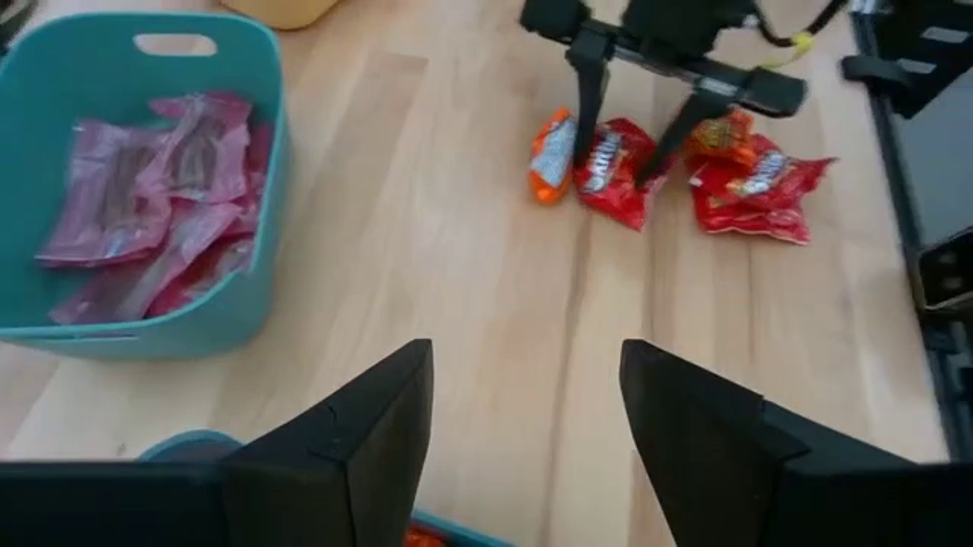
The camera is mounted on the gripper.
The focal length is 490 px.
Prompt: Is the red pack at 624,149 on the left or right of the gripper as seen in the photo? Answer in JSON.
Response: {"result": "right"}

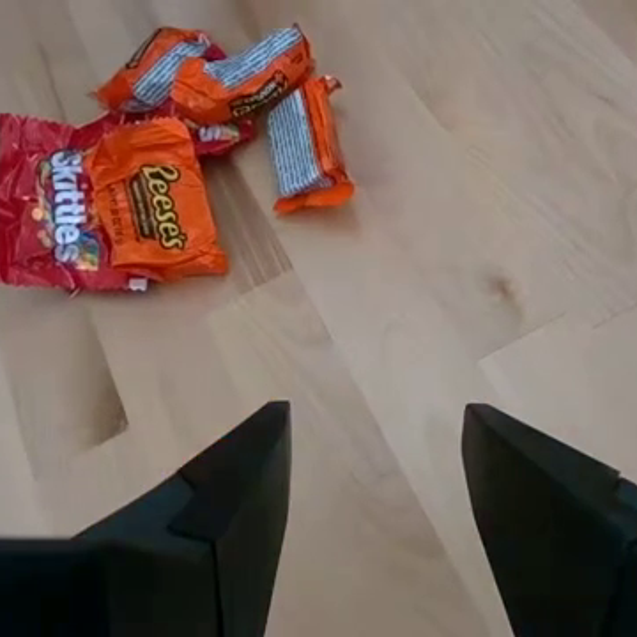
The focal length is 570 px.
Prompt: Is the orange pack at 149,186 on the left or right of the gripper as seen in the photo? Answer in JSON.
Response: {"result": "left"}

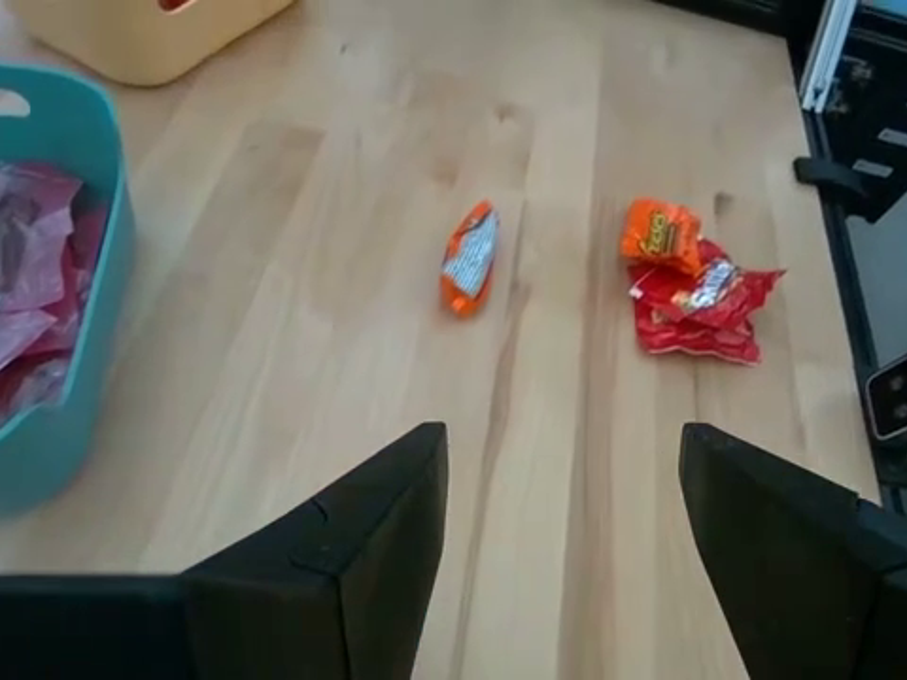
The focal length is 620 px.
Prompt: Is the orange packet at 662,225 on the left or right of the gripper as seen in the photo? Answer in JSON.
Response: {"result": "right"}

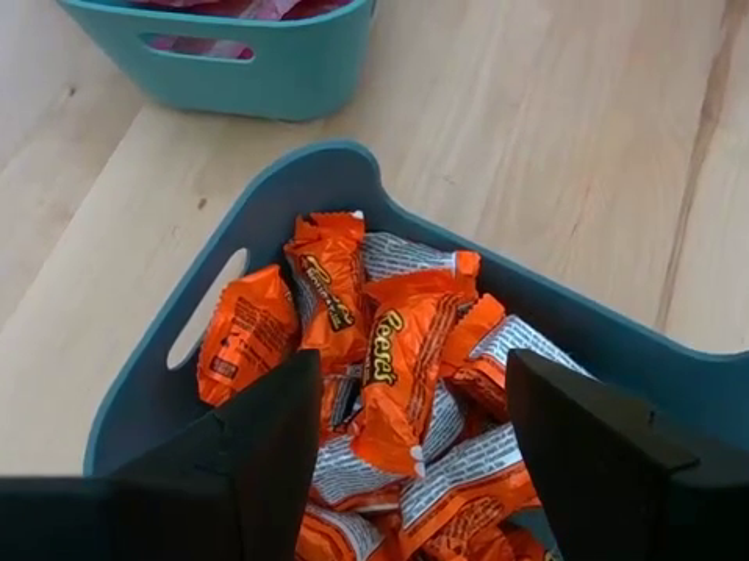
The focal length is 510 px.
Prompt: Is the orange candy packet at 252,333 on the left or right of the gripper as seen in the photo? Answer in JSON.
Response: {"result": "left"}

